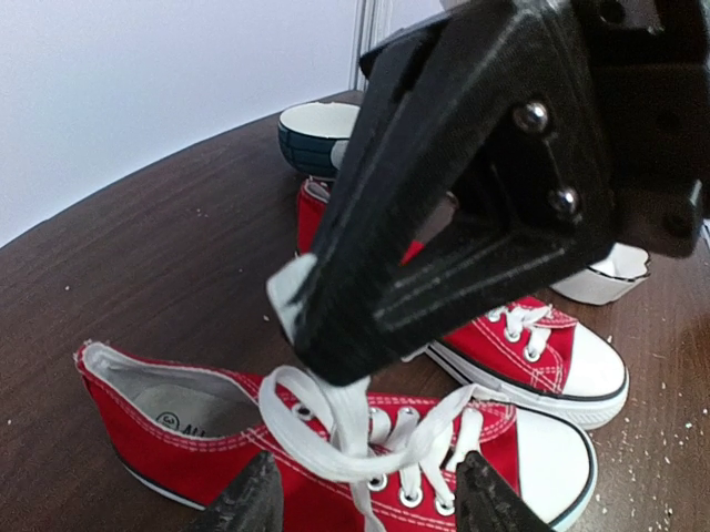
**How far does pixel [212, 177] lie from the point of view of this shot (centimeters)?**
37.9

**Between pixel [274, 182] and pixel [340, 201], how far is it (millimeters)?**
333

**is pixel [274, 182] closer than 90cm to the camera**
Yes

